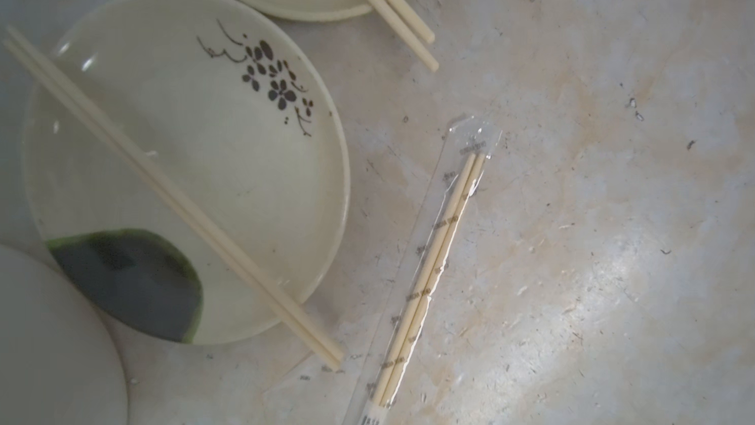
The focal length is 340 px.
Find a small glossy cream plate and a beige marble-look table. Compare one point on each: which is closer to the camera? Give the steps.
Small glossy cream plate: at (164, 105), depth ≈ 15.8 cm
Beige marble-look table: at (638, 247), depth ≈ 18.0 cm
Depths: 15.8 < 18.0
Closer: small glossy cream plate
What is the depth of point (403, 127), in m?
0.170
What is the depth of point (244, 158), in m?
0.164
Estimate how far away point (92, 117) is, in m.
0.150
